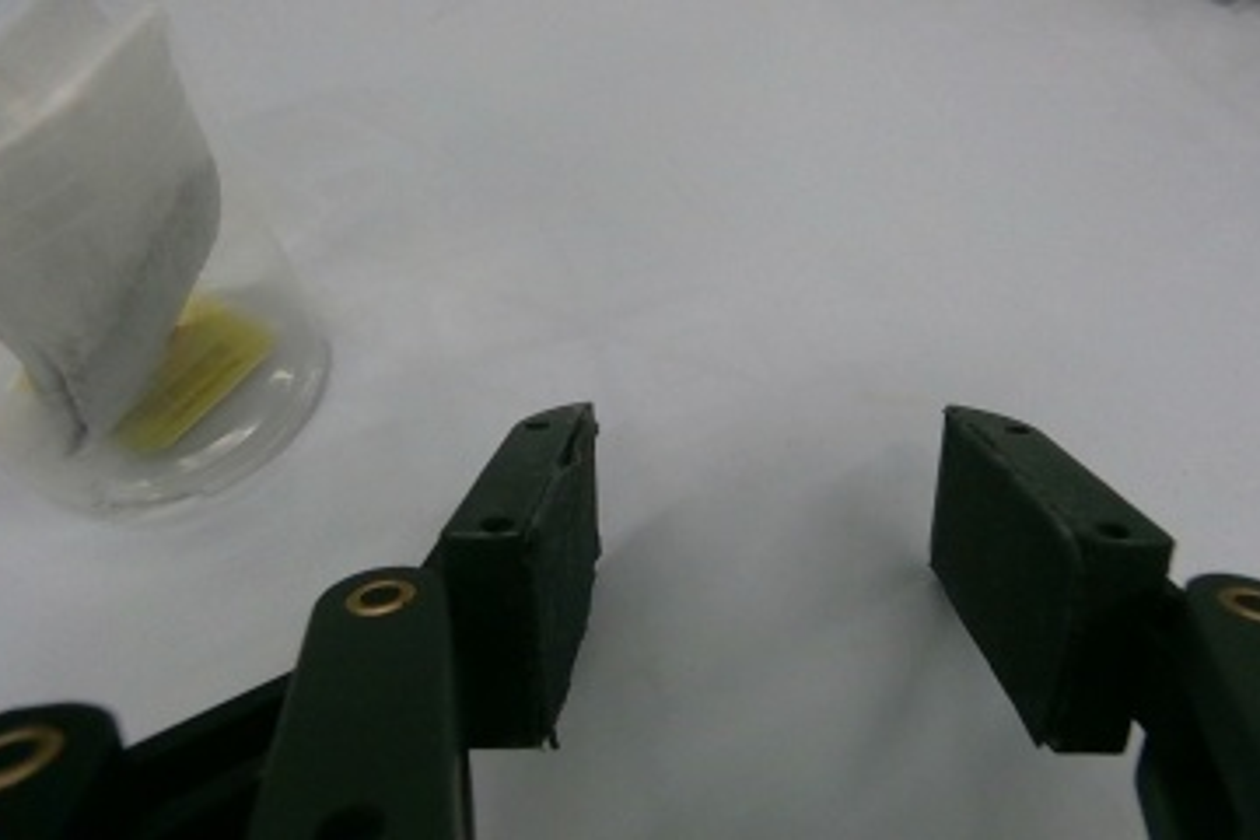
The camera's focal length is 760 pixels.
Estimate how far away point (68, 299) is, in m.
0.09
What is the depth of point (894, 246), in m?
0.15
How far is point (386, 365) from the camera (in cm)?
13.7
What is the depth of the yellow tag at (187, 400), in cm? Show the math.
True size ≈ 2.8 cm
Edges: (160, 448), (236, 314)
Size in the image = √((236 − 160)² + (448 − 314)²) = 154 px
Depth = focal length × true size / size in the image = 760 × 2.8 / 154 = 13.8 cm
